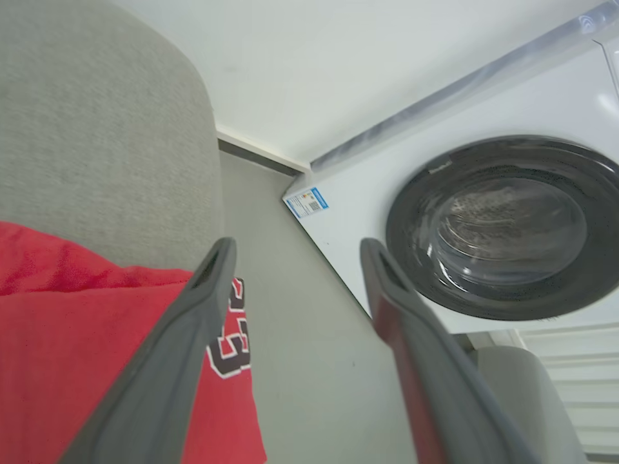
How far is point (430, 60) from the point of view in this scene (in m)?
0.60

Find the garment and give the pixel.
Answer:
(42, 322)

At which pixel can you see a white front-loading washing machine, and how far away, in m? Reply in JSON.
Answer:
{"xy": [512, 226], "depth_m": 0.651}

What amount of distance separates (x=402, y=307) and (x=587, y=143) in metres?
0.64

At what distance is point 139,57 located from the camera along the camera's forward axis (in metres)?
0.26

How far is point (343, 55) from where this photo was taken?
0.57 meters

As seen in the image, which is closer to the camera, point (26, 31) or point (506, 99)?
point (26, 31)

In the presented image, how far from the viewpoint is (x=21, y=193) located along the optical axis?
0.542ft

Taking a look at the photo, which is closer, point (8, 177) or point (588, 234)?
point (8, 177)

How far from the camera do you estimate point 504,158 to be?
1.852 feet

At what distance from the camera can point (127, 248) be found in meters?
0.21

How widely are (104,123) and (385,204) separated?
60.0 cm

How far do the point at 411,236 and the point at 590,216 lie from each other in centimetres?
31.7

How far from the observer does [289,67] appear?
57.5 cm

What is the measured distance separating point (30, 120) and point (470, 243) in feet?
2.46

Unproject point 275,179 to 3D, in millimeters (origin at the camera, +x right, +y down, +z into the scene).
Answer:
(-89, -135, 803)

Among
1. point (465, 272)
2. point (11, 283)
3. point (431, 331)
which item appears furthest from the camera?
point (465, 272)

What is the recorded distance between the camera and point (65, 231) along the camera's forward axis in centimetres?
17.9

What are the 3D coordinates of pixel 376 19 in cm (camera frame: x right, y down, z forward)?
(10.8, -34.5, 50.9)
